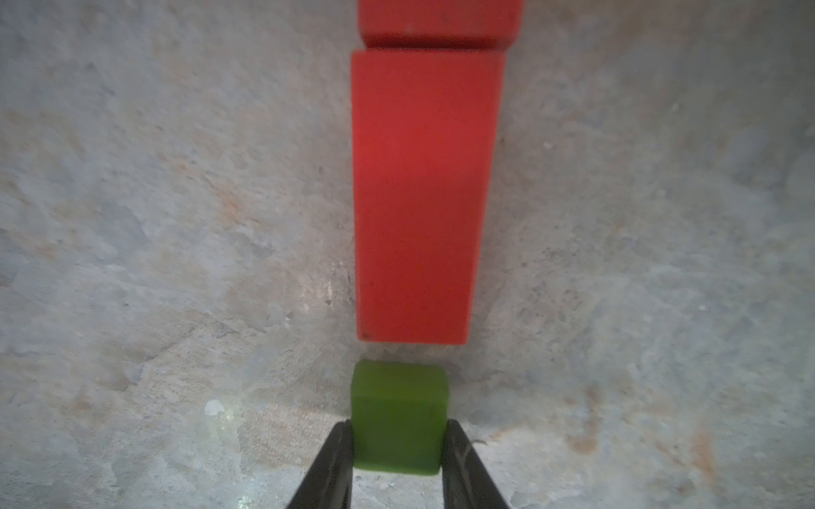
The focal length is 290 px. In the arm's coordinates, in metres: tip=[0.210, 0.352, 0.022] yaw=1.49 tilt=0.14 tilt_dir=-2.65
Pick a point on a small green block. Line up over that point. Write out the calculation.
Small green block: at (400, 414)
Spot straight below the gripper: (398, 430)
Offset right in the image ≈ 0.001 m
Offset up in the image ≈ 0.012 m
Image right, in the arm's axes = (cos(yaw), sin(yaw)) = (cos(1.49), sin(1.49)) = (0.081, 0.997)
Image up, in the arm's axes = (-sin(yaw), cos(yaw)) = (-0.997, 0.081)
Move = offset right × image right + offset up × image up = 0.001 × (0.081, 0.997) + 0.012 × (-0.997, 0.081) = (-0.012, 0.002) m
Target = tip + move = (0.210, 0.352) + (-0.012, 0.002) = (0.198, 0.354) m
Length of the move = √((-0.012)² + 0.002²) = 0.012 m
Lined up already (within 0.02 m)? 0.012 < 0.02, so yes
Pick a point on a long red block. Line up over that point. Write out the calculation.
Long red block: at (423, 194)
Spot straight below the gripper: (398, 430)
Offset right in the image ≈ 0.006 m
Offset up in the image ≈ 0.073 m
Image right, in the arm's axes = (cos(yaw), sin(yaw)) = (cos(1.49), sin(1.49)) = (0.081, 0.997)
Image up, in the arm's axes = (-sin(yaw), cos(yaw)) = (-0.997, 0.081)
Move = offset right × image right + offset up × image up = 0.006 × (0.081, 0.997) + 0.073 × (-0.997, 0.081) = (-0.072, 0.012) m
Target = tip + move = (0.210, 0.352) + (-0.072, 0.012) = (0.138, 0.364) m
Length of the move = √((-0.072)² + 0.012²) = 0.073 m
Lined up already (within 0.02 m)? 0.073 ≥ 0.02, so no
